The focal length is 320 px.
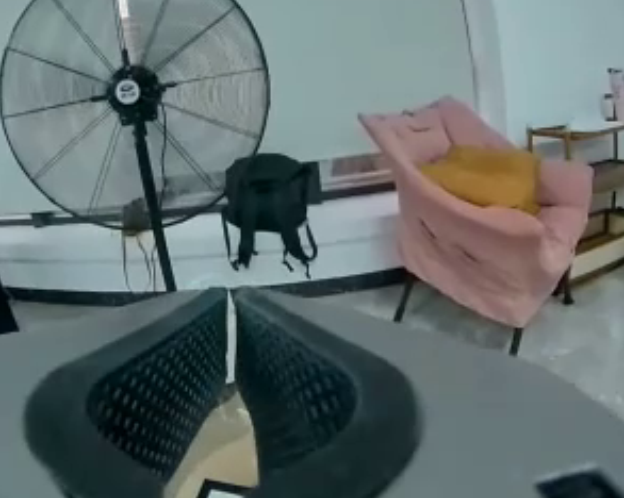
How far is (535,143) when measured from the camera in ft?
4.30

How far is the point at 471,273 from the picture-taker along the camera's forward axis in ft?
3.30

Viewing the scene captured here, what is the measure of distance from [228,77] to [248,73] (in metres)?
0.06

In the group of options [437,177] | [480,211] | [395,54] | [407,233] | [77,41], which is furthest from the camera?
[395,54]

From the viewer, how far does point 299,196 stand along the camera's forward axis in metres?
1.40

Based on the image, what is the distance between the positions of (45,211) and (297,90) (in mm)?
1584

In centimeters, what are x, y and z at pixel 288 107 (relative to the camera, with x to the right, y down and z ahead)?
(-9.2, -64.1, 138.2)

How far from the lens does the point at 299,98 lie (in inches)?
53.95

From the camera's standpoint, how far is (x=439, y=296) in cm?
148.9

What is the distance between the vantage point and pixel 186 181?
88.9 cm

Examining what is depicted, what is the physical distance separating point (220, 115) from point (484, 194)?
0.79 meters

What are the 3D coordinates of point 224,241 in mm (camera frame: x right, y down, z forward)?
(-385, -23, 1430)

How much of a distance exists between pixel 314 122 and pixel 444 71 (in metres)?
0.69

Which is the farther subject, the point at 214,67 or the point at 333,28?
the point at 333,28

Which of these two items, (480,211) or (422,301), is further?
(422,301)

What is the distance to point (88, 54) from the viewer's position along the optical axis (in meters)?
0.59

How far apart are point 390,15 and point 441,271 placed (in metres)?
1.13

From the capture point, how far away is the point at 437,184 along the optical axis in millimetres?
986

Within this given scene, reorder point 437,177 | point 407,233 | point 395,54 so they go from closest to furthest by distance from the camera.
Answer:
point 437,177
point 407,233
point 395,54

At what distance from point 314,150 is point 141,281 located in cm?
105.9

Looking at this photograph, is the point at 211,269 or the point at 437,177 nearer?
the point at 437,177

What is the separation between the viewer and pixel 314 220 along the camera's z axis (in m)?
1.51

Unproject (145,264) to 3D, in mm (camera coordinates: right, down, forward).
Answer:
(-772, 112, 1438)
